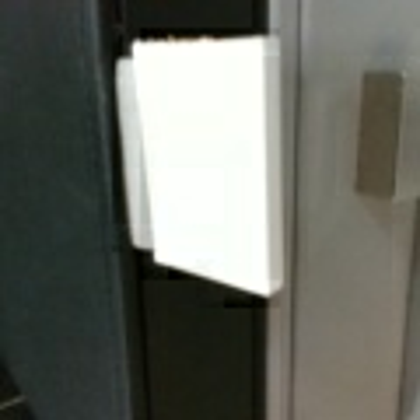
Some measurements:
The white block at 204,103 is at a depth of 0.092 m.
